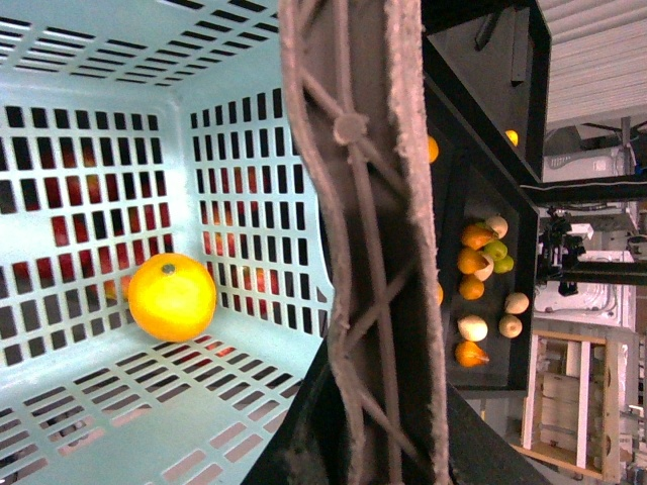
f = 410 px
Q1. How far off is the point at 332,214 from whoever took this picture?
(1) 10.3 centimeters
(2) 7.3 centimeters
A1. 2

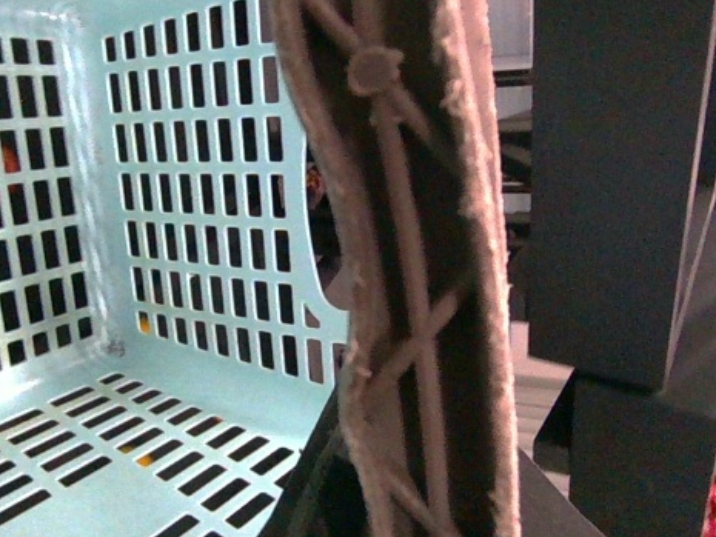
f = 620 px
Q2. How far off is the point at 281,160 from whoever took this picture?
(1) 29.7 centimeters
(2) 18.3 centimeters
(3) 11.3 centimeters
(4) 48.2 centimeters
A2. 1

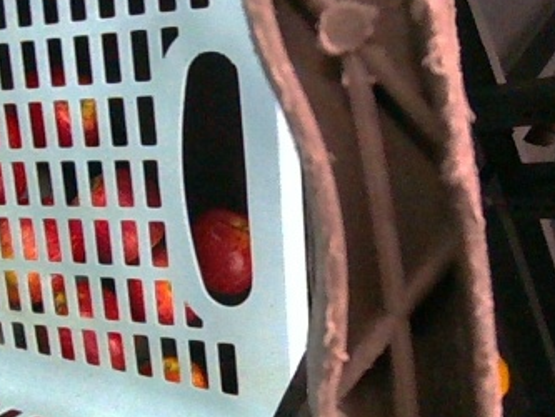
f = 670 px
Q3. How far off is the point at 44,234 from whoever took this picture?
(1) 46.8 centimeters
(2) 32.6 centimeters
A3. 2

